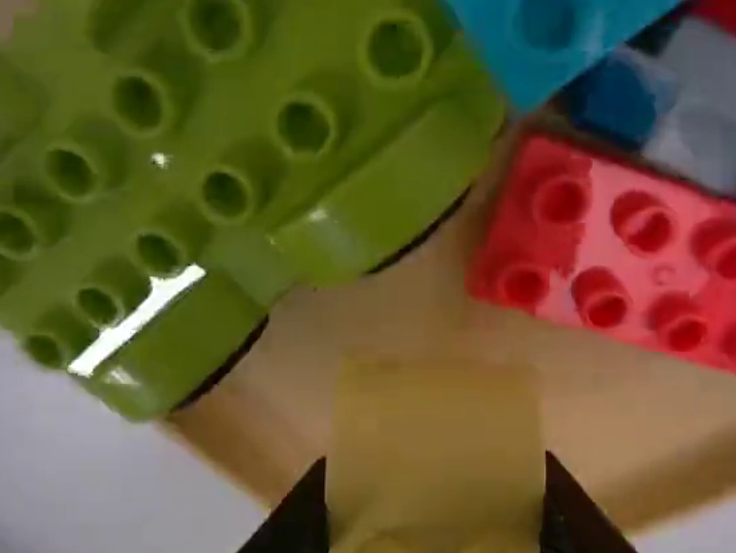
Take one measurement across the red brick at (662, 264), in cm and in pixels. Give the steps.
Actual size ~ 3.1 cm
Edge pixels: (633, 343), (692, 184)
Size in pixels = sqrt((692 - 633)**2 + (343 - 184)**2) = 170 px
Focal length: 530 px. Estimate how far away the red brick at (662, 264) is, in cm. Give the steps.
Depth = focal length * actual size / size in pixels = 530 * 3.1 / 170 = 9.7 cm
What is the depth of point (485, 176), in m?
0.094
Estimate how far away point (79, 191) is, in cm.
7.6
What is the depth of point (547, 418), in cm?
12.2
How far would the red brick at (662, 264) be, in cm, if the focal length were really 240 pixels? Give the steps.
Depth = focal length * actual size / size in pixels = 240 * 3.1 / 170 = 4.4 cm
